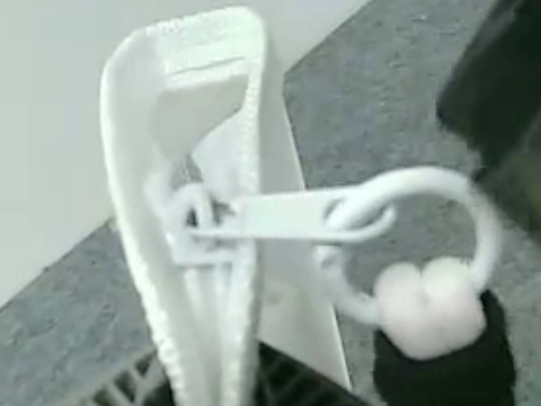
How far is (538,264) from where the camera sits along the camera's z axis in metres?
0.338

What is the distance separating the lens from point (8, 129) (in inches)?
21.66

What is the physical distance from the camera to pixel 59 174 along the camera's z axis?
0.578 metres

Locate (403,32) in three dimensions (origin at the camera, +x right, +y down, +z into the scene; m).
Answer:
(0.083, -0.107, 0.551)

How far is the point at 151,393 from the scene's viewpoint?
0.115m

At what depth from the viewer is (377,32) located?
566 millimetres

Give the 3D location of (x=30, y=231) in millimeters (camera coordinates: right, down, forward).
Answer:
(-159, 19, 584)

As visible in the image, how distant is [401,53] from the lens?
535 mm

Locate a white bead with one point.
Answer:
(426, 297)

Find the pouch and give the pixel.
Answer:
[211, 221]

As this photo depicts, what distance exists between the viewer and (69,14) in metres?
0.547

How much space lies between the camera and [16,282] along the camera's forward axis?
589 mm
